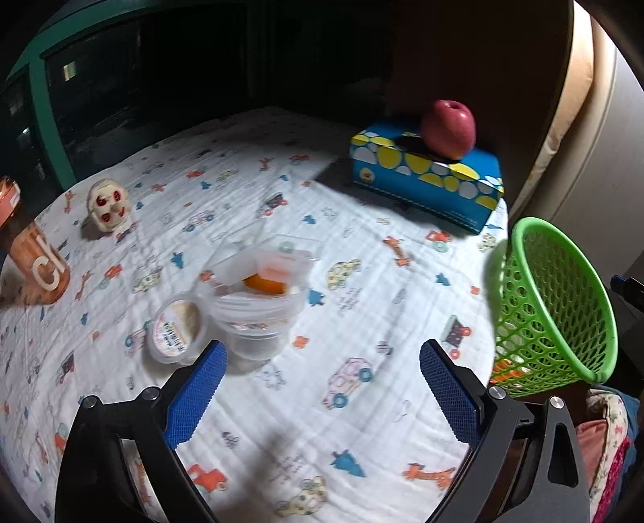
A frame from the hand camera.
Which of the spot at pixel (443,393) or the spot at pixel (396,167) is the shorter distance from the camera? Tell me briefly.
The spot at pixel (443,393), I think.

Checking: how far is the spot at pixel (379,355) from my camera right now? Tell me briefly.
Somewhere near 0.211 meters.

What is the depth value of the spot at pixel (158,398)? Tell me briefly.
Approximately 0.063 meters.

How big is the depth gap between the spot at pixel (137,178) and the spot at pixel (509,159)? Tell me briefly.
by 0.090 meters

